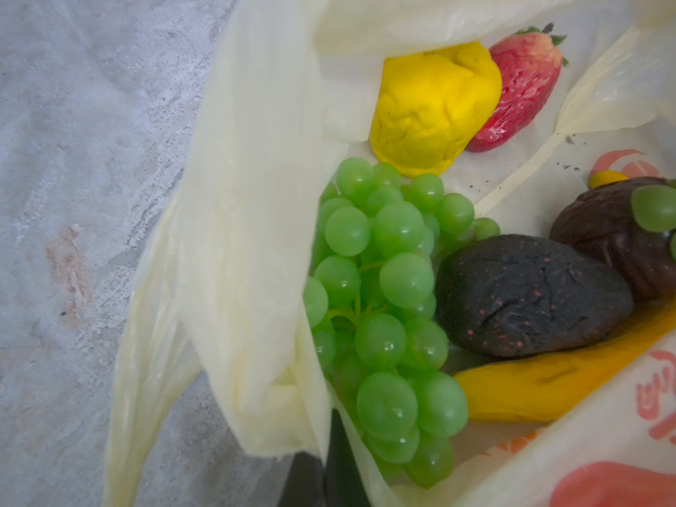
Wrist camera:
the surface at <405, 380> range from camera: 4 in
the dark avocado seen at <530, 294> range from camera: 5 in
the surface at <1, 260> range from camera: 6 in
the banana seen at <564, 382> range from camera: 5 in
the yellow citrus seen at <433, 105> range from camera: 5 in
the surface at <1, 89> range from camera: 7 in
